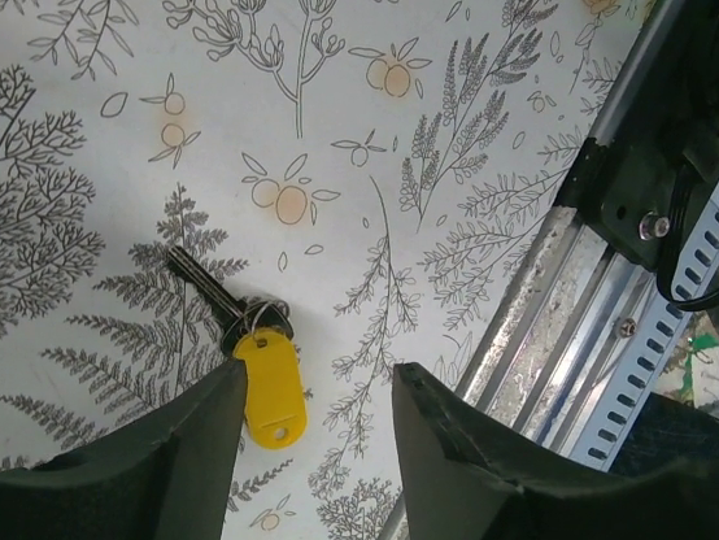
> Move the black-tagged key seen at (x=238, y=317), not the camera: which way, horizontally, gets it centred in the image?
Right.
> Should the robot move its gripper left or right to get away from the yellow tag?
Right.
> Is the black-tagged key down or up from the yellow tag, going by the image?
Up.
